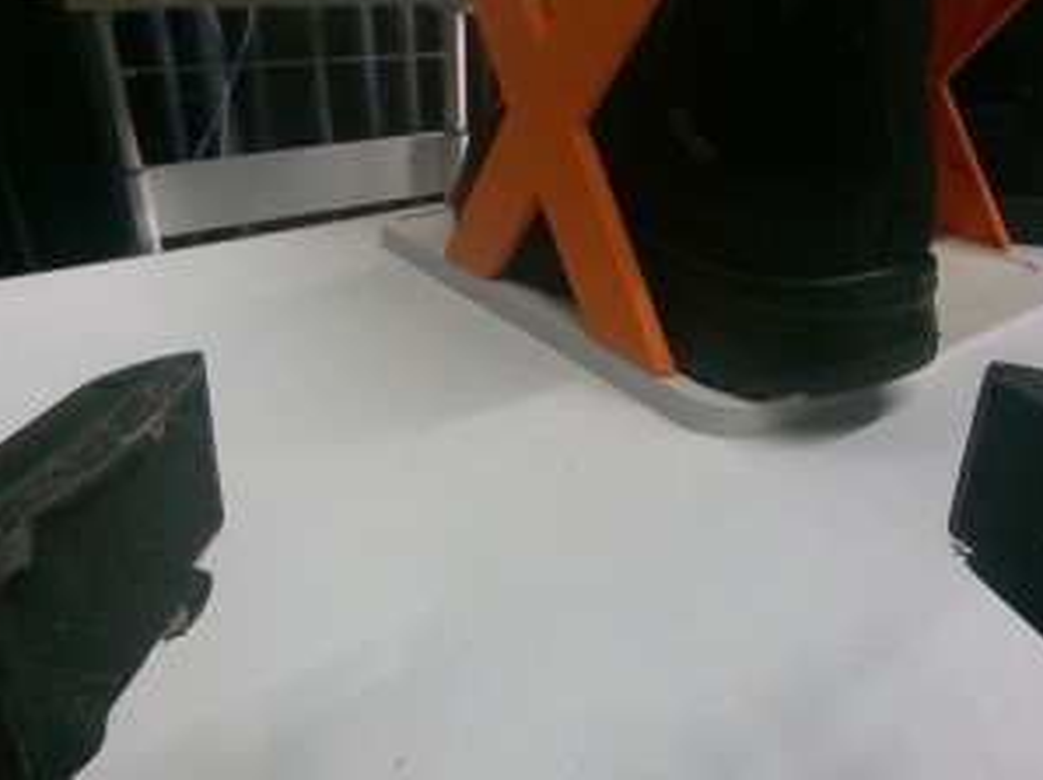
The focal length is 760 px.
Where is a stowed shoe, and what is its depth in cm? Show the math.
Position in the image: (764, 134)
Edge pixels: (636, 242), (932, 157)
Span in the image = √((932 − 636)² + (242 − 157)²) = 308 px
Real span ≈ 9.4 cm
Depth = focal length × real span / span in the image = 760 × 9.4 / 308 = 23.2 cm
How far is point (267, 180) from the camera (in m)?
1.734
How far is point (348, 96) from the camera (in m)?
2.132
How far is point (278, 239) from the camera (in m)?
0.425
